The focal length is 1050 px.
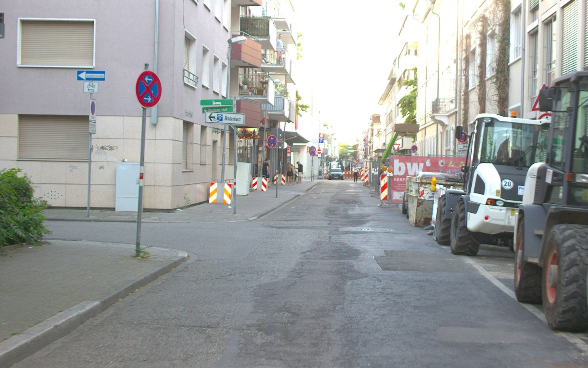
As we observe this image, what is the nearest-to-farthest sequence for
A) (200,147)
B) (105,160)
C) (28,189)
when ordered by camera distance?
(28,189), (105,160), (200,147)

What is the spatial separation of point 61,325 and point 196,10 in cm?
2463

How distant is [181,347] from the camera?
27.7 ft

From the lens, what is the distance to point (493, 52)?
164ft

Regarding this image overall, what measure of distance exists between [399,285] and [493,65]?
3874 cm

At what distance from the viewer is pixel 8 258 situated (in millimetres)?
14311

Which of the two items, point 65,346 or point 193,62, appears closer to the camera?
point 65,346

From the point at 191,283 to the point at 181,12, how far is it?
18.9 m

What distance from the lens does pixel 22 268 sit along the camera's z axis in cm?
1315

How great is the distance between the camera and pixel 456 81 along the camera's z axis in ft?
225

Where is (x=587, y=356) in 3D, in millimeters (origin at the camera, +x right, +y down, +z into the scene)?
(2307, 1364, 8191)

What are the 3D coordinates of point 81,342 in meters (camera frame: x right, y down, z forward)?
(-1.75, 1.34, 8.74)

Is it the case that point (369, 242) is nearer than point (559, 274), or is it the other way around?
point (559, 274)

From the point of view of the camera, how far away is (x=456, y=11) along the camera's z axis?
69151 mm

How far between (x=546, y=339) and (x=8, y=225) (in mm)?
9037

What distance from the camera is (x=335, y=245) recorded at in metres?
18.5

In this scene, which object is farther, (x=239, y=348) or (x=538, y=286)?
(x=538, y=286)

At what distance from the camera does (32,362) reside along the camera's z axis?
789 centimetres

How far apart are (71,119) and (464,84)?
37992 mm

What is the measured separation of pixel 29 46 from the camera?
1222 inches

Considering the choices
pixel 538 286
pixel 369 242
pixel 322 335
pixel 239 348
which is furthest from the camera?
pixel 369 242

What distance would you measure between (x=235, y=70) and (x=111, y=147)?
13892 mm

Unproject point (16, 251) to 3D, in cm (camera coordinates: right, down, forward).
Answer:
(-403, 103, 1536)
